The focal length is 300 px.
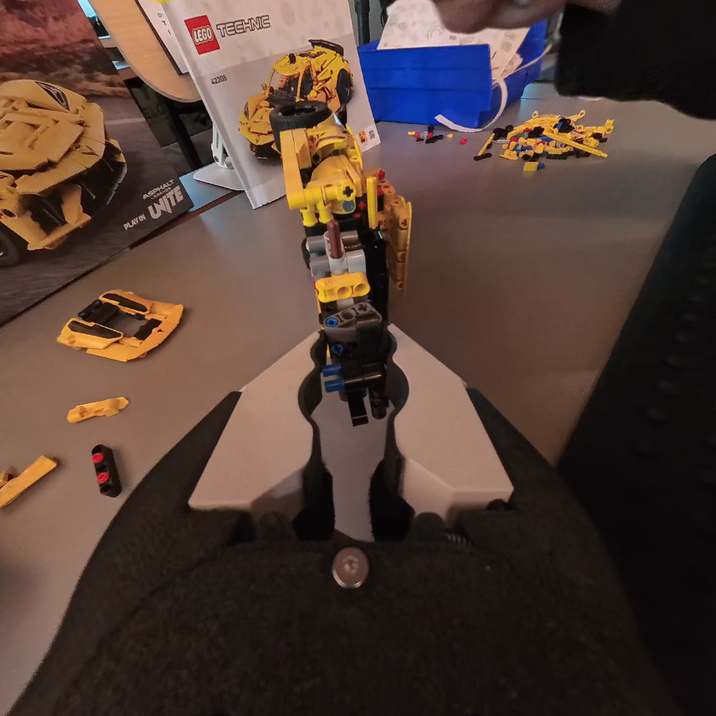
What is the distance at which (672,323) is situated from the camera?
0.190 meters

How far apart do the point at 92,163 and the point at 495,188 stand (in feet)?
1.514

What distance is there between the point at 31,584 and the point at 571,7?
1.514ft

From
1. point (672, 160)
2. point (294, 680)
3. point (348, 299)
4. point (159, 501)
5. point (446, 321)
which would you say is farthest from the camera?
point (672, 160)

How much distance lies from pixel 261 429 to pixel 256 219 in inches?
15.36

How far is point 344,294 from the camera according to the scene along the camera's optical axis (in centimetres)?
13.3

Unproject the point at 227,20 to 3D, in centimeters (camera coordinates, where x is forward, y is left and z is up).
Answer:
(32.2, 14.0, 36.1)

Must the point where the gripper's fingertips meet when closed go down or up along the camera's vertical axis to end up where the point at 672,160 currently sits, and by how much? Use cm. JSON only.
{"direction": "up", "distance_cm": 22.0}

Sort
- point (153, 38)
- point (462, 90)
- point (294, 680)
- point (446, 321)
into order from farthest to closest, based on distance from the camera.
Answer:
point (462, 90) > point (153, 38) > point (446, 321) > point (294, 680)

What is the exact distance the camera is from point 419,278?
0.278 m

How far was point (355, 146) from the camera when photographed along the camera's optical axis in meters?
0.185

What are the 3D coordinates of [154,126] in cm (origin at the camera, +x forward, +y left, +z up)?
(219.7, 148.8, 169.3)

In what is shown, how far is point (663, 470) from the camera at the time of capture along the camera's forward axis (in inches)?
5.47

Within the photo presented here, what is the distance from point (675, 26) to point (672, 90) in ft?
0.152

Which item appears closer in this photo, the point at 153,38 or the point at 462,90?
the point at 153,38

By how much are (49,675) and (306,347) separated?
9.1 centimetres

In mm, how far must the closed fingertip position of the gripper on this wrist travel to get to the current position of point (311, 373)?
57

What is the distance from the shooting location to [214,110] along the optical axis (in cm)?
34.3

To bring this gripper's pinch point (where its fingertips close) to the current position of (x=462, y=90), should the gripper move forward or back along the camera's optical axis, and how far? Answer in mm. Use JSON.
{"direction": "forward", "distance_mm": 325}

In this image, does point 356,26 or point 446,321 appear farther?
point 356,26

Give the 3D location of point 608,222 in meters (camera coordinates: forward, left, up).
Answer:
(0.295, -0.246, 0.133)

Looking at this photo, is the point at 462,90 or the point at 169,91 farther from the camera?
the point at 462,90

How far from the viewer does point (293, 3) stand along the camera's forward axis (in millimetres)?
367

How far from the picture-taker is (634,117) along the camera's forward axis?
1.488 feet

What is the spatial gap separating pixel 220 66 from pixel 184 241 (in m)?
0.194

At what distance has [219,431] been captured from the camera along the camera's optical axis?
0.079 meters

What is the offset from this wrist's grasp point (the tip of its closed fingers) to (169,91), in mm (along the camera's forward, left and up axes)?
(188, 214, 288)
